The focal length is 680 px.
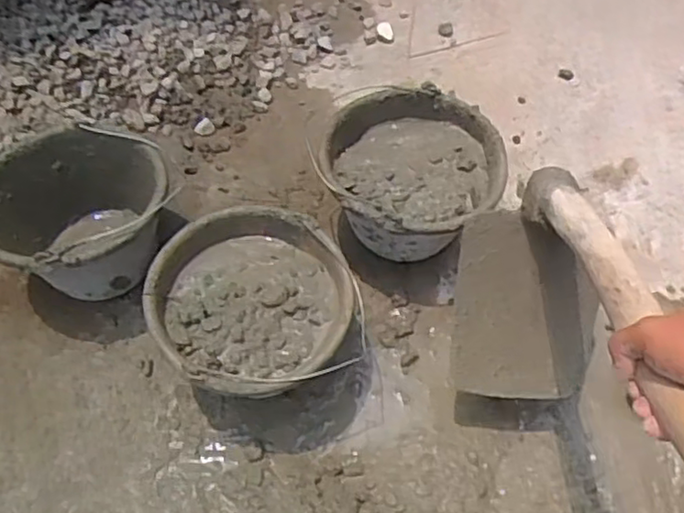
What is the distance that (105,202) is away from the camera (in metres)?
1.059

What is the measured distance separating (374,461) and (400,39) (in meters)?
0.811

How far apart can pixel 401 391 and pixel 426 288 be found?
176 millimetres

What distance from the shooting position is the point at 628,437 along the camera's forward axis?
2.933 ft

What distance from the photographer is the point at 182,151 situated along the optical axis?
3.667ft

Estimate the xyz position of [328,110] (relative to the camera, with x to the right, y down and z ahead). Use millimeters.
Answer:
(-23, -251, 1173)

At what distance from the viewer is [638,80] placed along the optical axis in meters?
1.232

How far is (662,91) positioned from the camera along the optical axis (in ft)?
4.004

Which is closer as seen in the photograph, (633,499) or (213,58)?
(633,499)

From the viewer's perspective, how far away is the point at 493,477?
2.798 feet

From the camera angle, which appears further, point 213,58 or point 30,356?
point 213,58

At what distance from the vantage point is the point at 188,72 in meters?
1.225

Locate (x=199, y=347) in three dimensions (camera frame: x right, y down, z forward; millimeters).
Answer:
(-164, 105, 785)

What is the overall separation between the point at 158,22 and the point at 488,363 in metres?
0.909

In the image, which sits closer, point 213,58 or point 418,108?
point 418,108

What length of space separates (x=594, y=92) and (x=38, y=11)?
105.7 cm

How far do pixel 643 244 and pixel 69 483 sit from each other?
884 mm

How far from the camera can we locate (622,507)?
0.843 meters

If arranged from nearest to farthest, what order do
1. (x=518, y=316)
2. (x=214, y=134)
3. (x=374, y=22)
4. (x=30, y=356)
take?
(x=518, y=316)
(x=30, y=356)
(x=214, y=134)
(x=374, y=22)

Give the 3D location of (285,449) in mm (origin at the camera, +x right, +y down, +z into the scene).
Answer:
(-73, 250, 884)

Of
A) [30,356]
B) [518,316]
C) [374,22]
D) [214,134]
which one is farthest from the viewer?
[374,22]

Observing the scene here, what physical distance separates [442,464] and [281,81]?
71.1 cm

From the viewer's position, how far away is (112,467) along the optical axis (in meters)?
0.869
